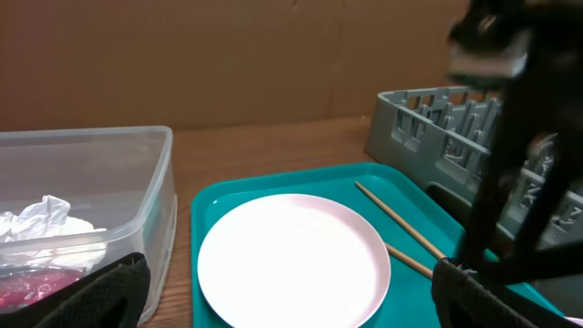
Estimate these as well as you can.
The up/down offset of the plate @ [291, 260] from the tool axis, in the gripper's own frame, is 5.9 inches down.
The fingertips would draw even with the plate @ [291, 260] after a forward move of 6.3 inches.
